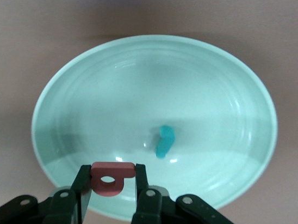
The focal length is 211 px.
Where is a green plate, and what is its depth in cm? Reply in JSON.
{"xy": [113, 105], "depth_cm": 17.9}
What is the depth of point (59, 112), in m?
0.175
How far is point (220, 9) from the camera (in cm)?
14.3
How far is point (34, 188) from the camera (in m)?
0.245
